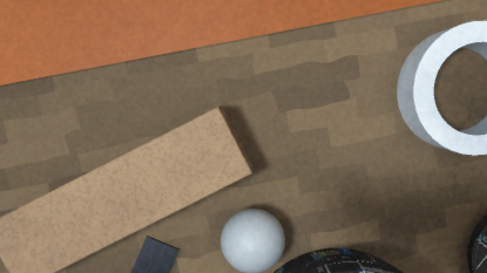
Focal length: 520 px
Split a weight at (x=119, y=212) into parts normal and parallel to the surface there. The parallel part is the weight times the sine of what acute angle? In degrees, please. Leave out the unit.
0
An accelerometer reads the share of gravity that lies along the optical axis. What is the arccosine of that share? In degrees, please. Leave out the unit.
5
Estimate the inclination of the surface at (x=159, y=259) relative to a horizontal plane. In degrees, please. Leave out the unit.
0
